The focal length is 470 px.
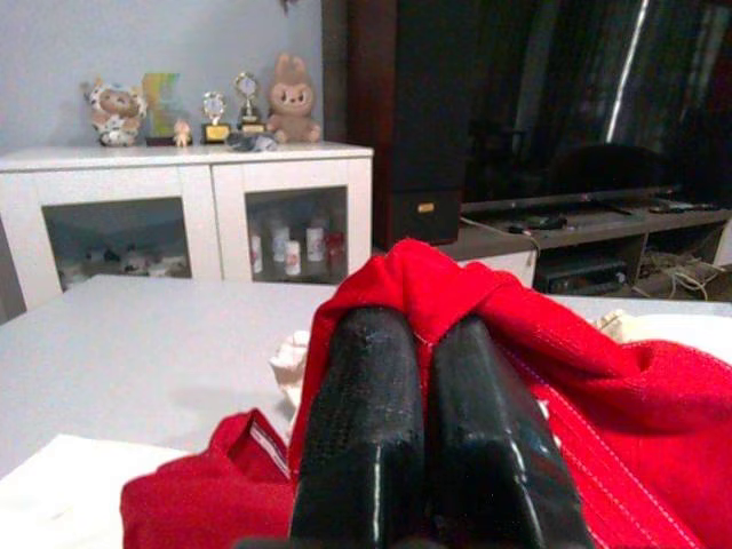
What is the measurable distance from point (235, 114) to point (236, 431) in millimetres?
1126

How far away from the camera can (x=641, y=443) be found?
9.5 centimetres

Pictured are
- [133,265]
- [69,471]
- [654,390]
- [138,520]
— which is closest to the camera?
[654,390]

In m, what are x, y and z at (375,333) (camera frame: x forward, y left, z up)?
(0.073, -0.001, -0.009)

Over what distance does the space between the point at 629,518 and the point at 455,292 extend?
5.7 cm

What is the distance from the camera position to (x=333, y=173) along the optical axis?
1099 mm

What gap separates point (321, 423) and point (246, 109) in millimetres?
1338

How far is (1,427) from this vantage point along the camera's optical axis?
420mm

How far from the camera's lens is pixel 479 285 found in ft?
0.286

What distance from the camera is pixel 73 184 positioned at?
0.884 meters

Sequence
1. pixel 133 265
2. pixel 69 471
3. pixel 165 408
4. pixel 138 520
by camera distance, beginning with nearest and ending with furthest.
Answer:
pixel 138 520, pixel 69 471, pixel 165 408, pixel 133 265

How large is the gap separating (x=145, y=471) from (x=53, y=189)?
73.6 centimetres

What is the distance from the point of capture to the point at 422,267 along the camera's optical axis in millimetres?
87

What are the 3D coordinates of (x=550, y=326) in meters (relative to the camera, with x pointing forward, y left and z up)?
(0.086, -0.033, -0.009)

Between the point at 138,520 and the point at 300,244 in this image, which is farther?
the point at 300,244

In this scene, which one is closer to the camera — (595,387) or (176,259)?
(595,387)

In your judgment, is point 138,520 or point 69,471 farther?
point 69,471

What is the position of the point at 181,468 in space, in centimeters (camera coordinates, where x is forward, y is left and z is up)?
(31.9, 13.0, -13.2)

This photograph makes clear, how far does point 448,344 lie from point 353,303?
0.018 meters

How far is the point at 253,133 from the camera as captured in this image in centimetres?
105.1

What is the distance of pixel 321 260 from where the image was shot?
1.239 metres

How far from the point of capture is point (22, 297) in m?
0.907

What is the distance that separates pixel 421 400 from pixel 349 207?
1100 millimetres
